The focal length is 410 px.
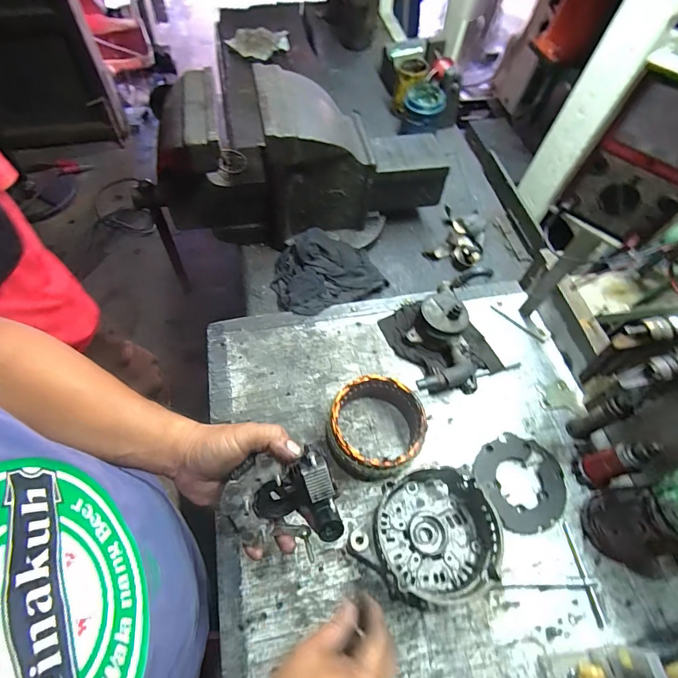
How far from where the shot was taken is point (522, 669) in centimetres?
49.1

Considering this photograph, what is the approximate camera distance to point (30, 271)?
61.9cm

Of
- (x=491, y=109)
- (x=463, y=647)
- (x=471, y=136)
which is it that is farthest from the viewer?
(x=491, y=109)

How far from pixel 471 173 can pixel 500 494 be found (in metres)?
0.742

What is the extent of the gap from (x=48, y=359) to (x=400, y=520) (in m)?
0.449

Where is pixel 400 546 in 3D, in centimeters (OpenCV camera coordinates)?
(7.5, 25.9, 52.5)

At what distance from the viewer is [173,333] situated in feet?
5.657

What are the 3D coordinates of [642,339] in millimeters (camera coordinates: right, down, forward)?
(304, -1, 431)

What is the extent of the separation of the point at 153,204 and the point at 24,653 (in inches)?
26.69

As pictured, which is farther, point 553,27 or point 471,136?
point 471,136

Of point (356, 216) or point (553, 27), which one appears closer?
point (356, 216)

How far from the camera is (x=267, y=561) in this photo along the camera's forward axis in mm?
522

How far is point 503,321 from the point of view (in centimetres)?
73.8

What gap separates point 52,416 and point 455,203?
871mm

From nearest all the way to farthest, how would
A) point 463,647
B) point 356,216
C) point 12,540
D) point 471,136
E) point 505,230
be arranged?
point 12,540
point 463,647
point 356,216
point 505,230
point 471,136

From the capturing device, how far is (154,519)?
36.1 centimetres

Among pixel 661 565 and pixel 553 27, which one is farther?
pixel 553 27

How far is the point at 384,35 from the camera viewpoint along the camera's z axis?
1362mm

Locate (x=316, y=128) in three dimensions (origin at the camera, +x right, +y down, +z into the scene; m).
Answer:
(-0.036, -0.323, 0.608)

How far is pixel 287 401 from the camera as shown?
0.630 metres

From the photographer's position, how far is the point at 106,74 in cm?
174.6

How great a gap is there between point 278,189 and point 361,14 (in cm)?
83.0

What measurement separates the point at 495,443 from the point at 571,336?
22.8 cm
